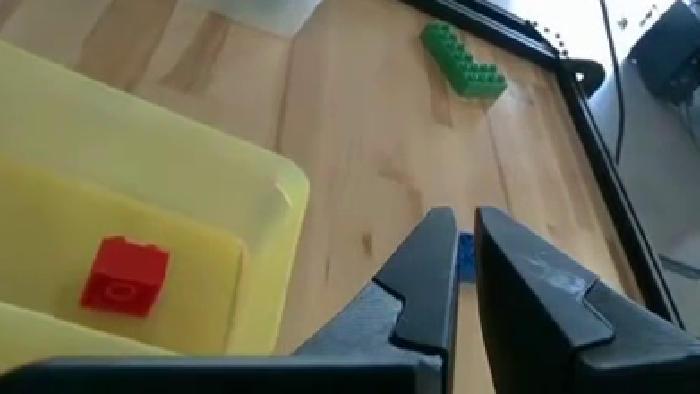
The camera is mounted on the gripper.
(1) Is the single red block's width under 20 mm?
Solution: No
